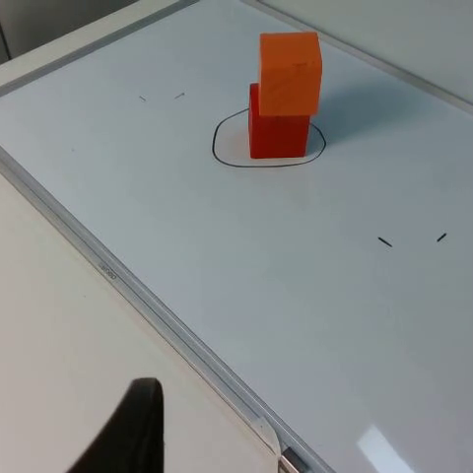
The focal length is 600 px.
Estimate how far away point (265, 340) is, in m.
0.44
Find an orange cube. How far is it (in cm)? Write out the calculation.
Position in the image: (290, 81)
Edges: (290, 33), (290, 114)
Apparent size = 114 - 33 = 81 px
True size: about 6.8 cm
Distance from the camera = focal length * true size / apparent size = 600 * 6.8 / 81 = 50.4 cm
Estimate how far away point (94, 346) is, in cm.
45.4
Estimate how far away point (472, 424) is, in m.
0.39
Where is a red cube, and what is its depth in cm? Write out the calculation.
Position in the image: (277, 137)
Edges: (248, 120), (309, 120)
Apparent size = 309 - 248 = 61 px
True size: about 5.3 cm
Distance from the camera = focal length * true size / apparent size = 600 * 5.3 / 61 = 52.1 cm
